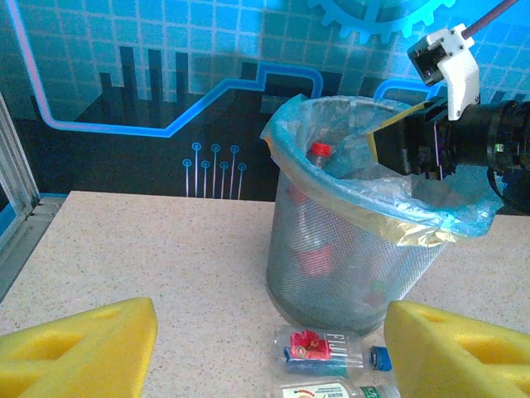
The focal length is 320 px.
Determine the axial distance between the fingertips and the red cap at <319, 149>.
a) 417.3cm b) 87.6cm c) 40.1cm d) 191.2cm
c) 40.1cm
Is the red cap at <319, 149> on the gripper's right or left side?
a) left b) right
b) right
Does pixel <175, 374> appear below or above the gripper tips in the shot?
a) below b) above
a) below
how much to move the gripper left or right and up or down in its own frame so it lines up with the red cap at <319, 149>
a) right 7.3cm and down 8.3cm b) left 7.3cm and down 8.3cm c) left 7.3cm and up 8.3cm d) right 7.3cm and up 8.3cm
a) right 7.3cm and down 8.3cm
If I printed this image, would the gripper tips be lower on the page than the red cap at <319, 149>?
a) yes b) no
a) yes
